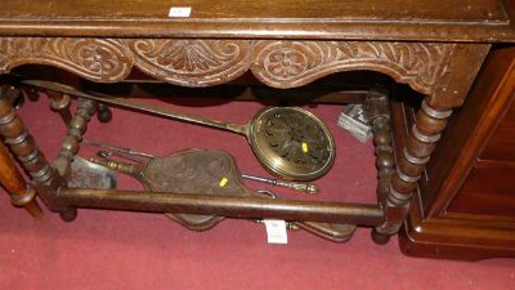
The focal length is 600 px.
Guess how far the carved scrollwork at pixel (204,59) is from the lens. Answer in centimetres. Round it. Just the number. 103
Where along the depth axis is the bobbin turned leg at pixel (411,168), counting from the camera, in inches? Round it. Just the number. 48
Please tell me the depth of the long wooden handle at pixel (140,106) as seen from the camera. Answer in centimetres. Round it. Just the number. 160
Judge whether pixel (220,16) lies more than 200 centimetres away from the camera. No
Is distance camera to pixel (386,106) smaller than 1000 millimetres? No
